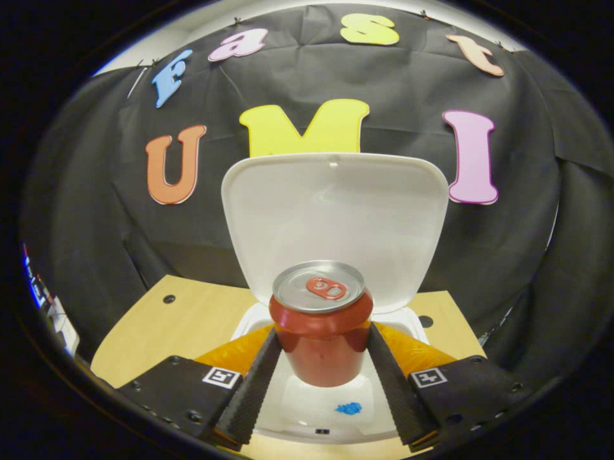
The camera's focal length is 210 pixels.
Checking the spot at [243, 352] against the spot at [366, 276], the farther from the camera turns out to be the spot at [366, 276].
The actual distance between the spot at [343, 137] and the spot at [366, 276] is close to 42 cm.
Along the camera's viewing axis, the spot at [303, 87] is 43 cm out.
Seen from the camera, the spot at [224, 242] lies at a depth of 63 cm.
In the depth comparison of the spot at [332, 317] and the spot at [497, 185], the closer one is the spot at [332, 317].
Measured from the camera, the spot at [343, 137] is 47 cm away.
